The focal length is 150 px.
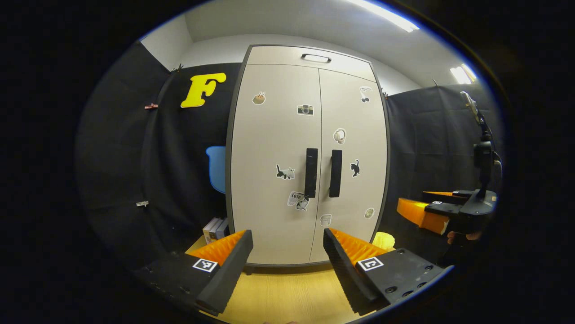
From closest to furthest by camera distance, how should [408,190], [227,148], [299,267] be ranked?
1. [227,148]
2. [299,267]
3. [408,190]

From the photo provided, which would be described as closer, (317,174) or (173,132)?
(317,174)

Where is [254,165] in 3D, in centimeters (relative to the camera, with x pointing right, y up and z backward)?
(-8.7, -0.5, -39.0)

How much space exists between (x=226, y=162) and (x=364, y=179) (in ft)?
1.373

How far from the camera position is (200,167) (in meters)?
0.745

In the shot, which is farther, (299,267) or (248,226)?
(299,267)

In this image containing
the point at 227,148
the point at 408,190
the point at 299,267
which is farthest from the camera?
the point at 408,190

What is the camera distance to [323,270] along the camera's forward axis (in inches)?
18.05

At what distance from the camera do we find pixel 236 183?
38.9 centimetres

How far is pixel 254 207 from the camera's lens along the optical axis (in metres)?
0.394

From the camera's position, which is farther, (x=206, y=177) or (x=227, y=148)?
(x=206, y=177)

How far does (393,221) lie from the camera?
0.712 metres

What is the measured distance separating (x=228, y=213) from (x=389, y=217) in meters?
0.950

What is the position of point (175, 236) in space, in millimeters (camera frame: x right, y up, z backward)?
(-838, -619, -708)

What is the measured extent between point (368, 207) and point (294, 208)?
24.7cm

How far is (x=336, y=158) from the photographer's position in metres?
0.368

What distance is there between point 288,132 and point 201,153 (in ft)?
2.015

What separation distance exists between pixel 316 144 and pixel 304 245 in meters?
0.375

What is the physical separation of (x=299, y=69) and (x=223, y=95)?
57.2 cm

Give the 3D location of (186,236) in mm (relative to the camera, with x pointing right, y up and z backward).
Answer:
(-727, -597, -735)

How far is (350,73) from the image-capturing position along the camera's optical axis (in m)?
0.407

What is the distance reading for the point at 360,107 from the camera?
405 mm

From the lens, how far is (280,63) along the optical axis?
394 mm
